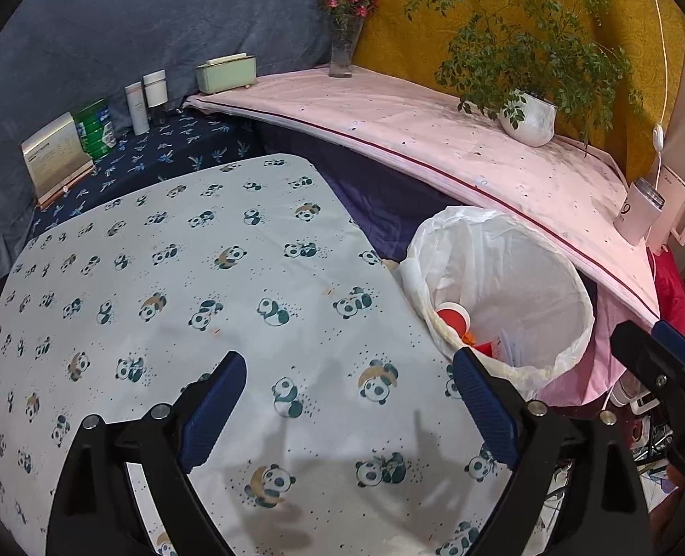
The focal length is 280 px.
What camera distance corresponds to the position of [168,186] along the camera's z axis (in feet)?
1.278

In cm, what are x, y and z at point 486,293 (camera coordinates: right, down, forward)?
(24.2, 2.8, 43.3)

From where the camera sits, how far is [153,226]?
322 mm

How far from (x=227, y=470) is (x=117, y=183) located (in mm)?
650

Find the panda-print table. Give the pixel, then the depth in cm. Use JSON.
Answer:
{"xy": [208, 272], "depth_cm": 27.4}

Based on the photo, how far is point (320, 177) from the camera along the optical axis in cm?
41.4

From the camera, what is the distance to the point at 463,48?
1.631 feet

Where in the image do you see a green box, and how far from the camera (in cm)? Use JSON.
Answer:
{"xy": [226, 72], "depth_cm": 66.4}

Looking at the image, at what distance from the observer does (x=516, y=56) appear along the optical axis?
44.1 cm

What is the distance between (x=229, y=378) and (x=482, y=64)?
740mm

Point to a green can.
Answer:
[95,129]

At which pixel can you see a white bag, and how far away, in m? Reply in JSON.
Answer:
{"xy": [507, 267], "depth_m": 0.384}

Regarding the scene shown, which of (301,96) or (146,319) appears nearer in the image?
(146,319)

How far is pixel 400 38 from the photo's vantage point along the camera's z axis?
793 mm

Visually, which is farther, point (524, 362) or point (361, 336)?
point (524, 362)

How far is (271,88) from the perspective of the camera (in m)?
0.736

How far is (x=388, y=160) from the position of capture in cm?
43.2

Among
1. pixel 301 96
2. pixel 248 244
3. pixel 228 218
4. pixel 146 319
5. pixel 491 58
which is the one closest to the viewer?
pixel 146 319

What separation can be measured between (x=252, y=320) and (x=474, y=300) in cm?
37.0

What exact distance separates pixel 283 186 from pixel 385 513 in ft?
1.306

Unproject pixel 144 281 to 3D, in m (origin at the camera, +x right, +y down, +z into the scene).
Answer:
(-0.222, 0.006, 0.261)
